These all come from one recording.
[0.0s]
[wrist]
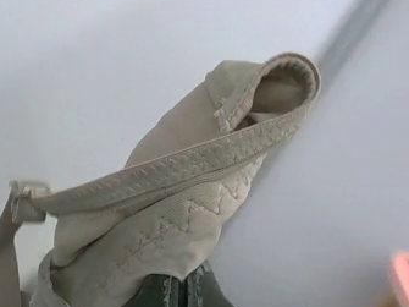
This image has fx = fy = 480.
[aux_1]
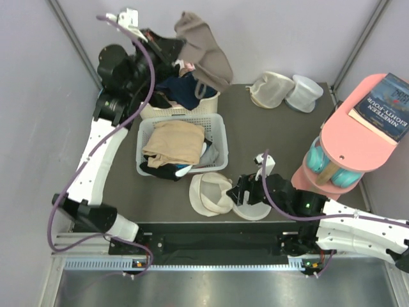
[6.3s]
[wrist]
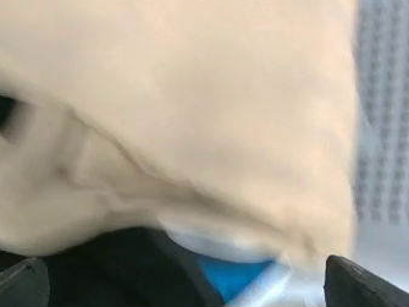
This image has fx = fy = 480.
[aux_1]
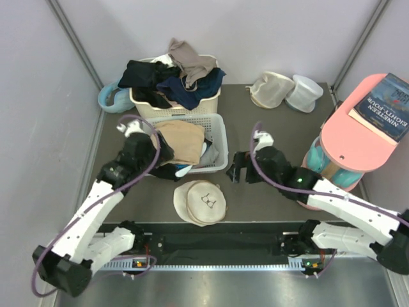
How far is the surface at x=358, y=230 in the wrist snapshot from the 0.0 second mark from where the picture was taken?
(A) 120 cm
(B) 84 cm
(B)
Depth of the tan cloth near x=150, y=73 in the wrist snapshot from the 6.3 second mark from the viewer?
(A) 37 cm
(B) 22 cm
(B)
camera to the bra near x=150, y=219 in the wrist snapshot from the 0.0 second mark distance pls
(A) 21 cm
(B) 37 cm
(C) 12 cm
(C)
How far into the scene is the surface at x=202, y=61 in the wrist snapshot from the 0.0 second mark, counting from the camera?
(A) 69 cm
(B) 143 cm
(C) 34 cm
(A)
